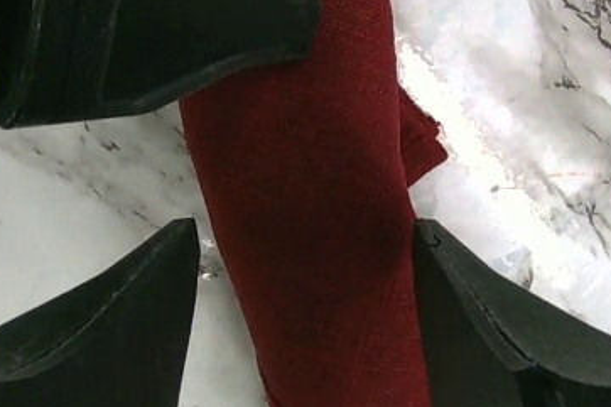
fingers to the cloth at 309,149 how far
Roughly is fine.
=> About 2 cm from the cloth at 309,149.
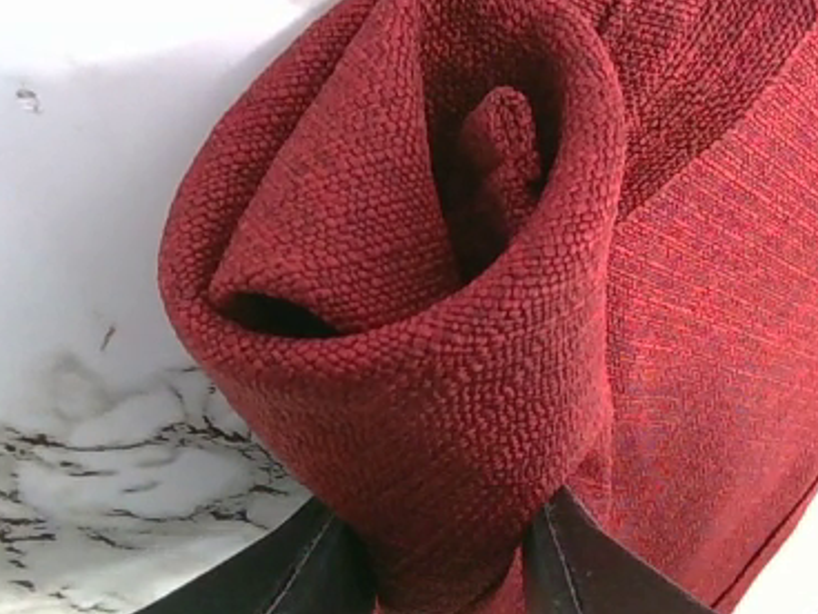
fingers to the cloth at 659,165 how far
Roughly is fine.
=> About 6 cm from the cloth at 659,165.
